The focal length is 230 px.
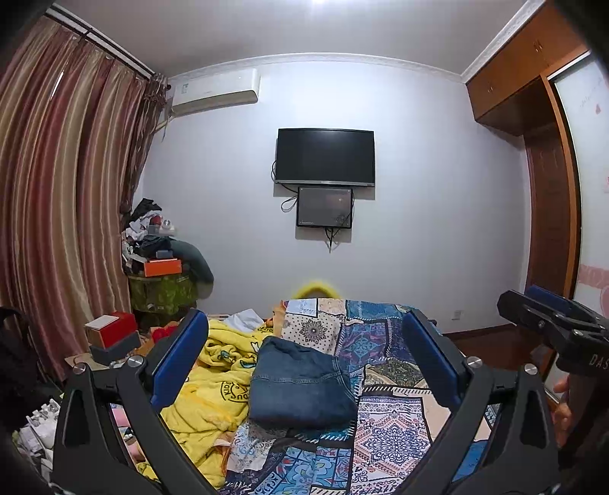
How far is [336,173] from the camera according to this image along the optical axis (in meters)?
1.62

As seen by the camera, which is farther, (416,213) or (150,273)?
(416,213)

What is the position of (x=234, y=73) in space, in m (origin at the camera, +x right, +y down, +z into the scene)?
(-0.608, -1.481, 1.541)

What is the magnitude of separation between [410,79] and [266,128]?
4.557ft

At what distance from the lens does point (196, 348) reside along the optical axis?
9.9cm

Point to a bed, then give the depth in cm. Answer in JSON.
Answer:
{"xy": [385, 430], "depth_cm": 36.0}

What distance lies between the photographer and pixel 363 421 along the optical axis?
0.40 meters

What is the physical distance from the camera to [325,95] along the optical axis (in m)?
1.64

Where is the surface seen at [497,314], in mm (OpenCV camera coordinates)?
(1917, 685, 1676)

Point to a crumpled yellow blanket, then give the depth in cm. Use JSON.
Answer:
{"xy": [213, 396], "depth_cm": 48.1}

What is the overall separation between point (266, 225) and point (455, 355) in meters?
1.74

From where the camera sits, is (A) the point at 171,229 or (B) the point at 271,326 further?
(A) the point at 171,229

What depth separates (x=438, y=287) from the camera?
170.8 cm

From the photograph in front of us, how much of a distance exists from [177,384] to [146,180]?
7.801 feet

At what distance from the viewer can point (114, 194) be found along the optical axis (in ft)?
4.42

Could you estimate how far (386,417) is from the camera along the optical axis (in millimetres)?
404

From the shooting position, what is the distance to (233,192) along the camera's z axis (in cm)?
175.9

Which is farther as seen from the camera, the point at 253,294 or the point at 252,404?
the point at 253,294

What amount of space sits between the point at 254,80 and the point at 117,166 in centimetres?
133.5
